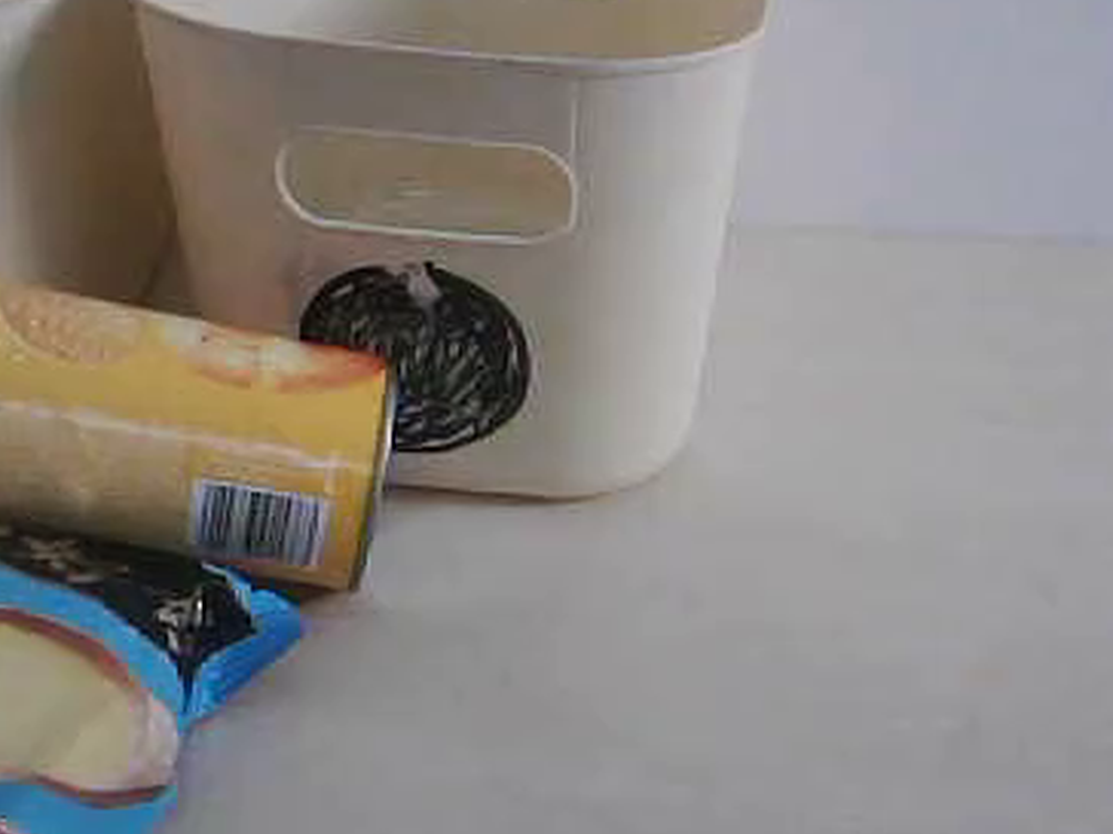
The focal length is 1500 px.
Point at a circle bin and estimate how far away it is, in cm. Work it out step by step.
Pixel: (454, 120)
Endpoints: (178, 201), (729, 201)
Size in pixels = 729 - 178 = 551 px
Actual size ~ 15.8 cm
Distance from the camera = focal length * actual size / size in pixels = 1500 * 15.8 / 551 = 43.0 cm
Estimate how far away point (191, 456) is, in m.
0.387
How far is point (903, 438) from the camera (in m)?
0.523
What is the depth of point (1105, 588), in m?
0.458
